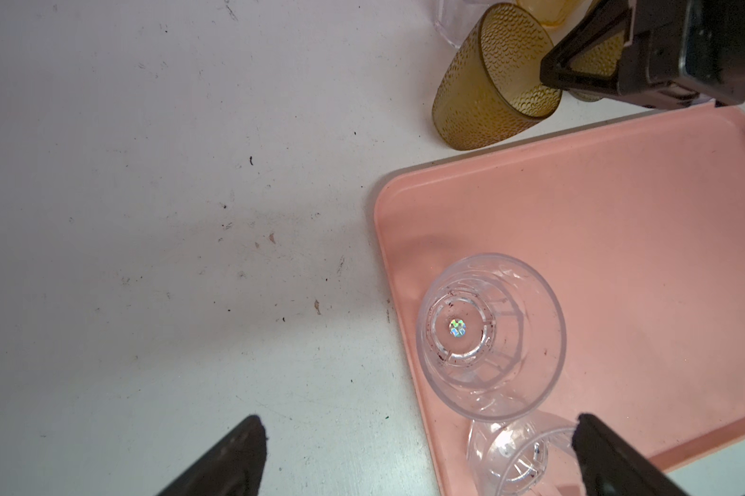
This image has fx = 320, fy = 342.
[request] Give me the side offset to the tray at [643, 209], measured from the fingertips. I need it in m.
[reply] About 0.206 m to the right, I think.
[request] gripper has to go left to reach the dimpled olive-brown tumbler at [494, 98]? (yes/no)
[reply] No
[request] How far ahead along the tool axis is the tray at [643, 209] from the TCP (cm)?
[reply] About 21.6 cm.
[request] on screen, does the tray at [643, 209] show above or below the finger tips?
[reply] The tray at [643, 209] appears above the finger tips in the image.
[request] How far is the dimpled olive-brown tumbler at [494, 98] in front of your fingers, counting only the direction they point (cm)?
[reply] Roughly 16.5 cm ahead of the tips.
